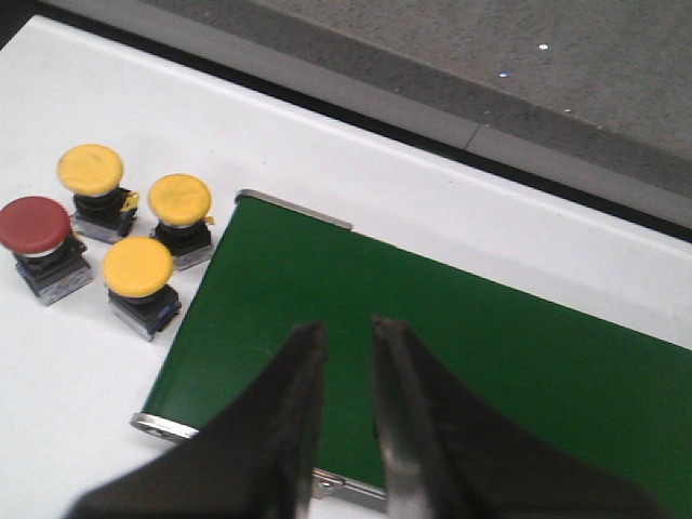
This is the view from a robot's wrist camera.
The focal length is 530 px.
larger camera distance the surface at (146, 175) or the surface at (8, 354) - The surface at (146, 175)
the surface at (568, 363) or the surface at (269, 400) farther away - The surface at (568, 363)
the green conveyor belt @ (455, 357) range from camera - 13.0 in
camera range to the surface at (53, 83) - 17.5 in
lens-to-surface at (390, 290) distance - 13.5 in
distance camera to the surface at (315, 386) - 4.1 in
